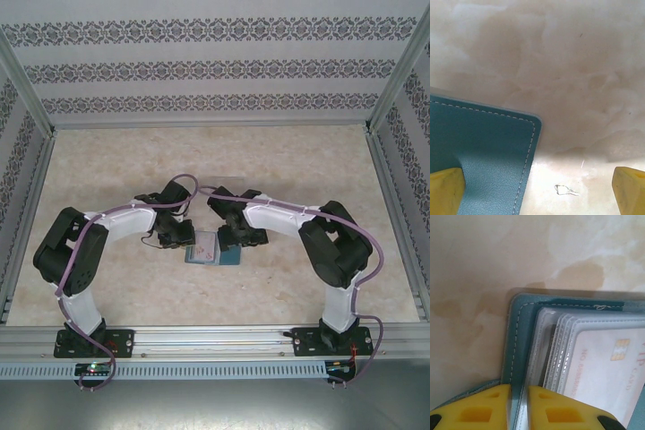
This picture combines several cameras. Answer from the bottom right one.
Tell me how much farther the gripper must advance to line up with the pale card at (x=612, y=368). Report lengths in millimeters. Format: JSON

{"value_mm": 9}

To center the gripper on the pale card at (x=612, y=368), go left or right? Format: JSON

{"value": "right"}

